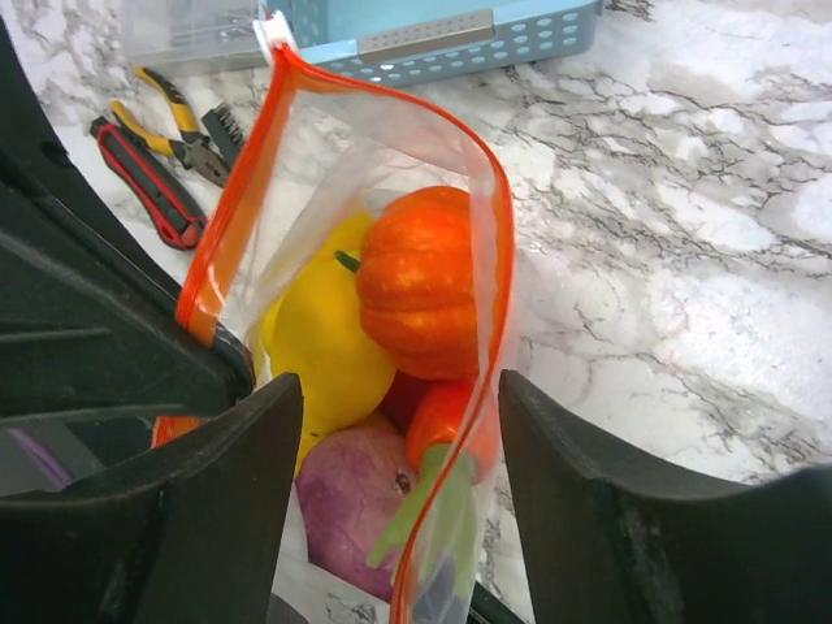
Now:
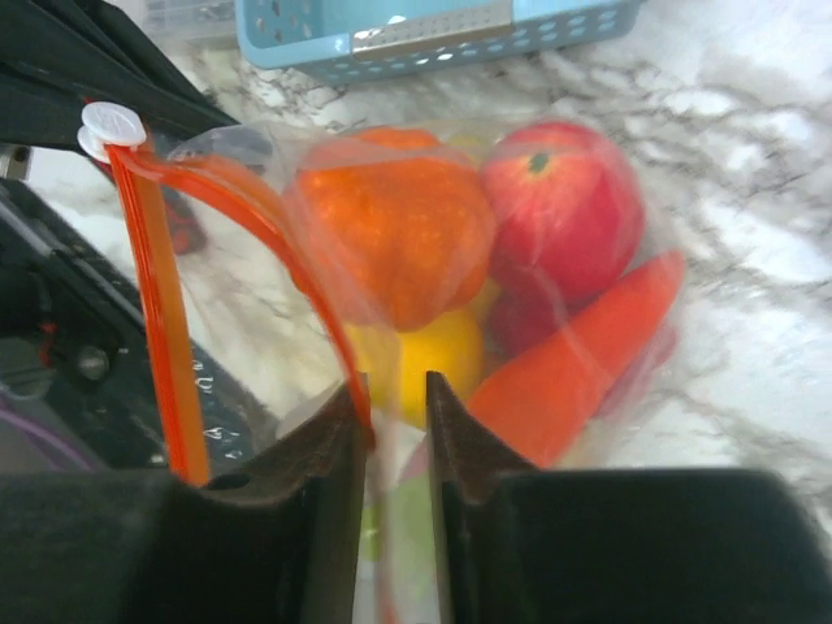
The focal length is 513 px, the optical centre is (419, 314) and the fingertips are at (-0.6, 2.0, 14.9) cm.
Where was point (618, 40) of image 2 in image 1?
[580, 56]
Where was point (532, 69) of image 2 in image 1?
[509, 80]
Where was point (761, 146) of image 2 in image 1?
[701, 139]
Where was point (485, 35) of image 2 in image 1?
[470, 39]
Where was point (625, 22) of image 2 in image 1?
[585, 40]
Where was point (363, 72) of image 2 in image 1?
[364, 81]
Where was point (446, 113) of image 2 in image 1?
[437, 117]
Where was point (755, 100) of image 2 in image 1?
[694, 103]
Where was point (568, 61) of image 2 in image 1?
[539, 73]
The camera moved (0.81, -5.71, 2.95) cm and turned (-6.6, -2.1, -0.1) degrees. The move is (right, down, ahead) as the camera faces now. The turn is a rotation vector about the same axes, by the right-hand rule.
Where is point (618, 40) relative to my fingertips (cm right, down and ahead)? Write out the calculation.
In image 1: (580, 56)
Lens distortion: small
With the camera's turn undone = (580, 56) rotated by (6.6, 2.1, 0.1) degrees = (613, -27)
Disparity in y = -27 − 40 = -67 px
Pixels from centre = -27 − 314 = -341 px
Depth = (focal length × move down − pixels from centre × move ahead) ÷ disparity = (513 × (-5.71) − (-341) × 2.95) ÷ (-67) = (-2929.23 − (-1005.95)) ÷ (-67) = -1923.28 ÷ (-67) = 28.7 cm
Right of the camera ≈ 11.3 cm
Down from the camera ≈ -15.6 cm
Offset = (right, down, depth) − fingertips = (11.3, -15.6, 28.7) − (-0.6, 2.0, 14.9) = (11.9, -17.6, 13.8) cm
Is that point where the fingertips would close? no
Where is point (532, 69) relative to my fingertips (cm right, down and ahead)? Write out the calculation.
In image 1: (509, 80)
Lens distortion: small
With the camera's turn undone = (509, 80) rotated by (6.6, 2.1, 0.1) degrees = (535, 2)
Disparity in y = 2 − 69 = -67 px
Pixels from centre = 2 − 314 = -312 px
Depth = (focal length × move down − pixels from centre × move ahead) ÷ disparity = (513 × (-5.71) − (-312) × 2.95) ÷ (-67) = (-2929.23 − (-920.4)) ÷ (-67) = -2008.83 ÷ (-67) = 30.0 cm
Right of the camera ≈ 6.7 cm
Down from the camera ≈ -14.5 cm
Offset = (right, down, depth) − fingertips = (6.7, -14.5, 30.0) − (-0.6, 2.0, 14.9) = (7.3, -16.5, 15.1) cm
Is that point where the fingertips would close? no
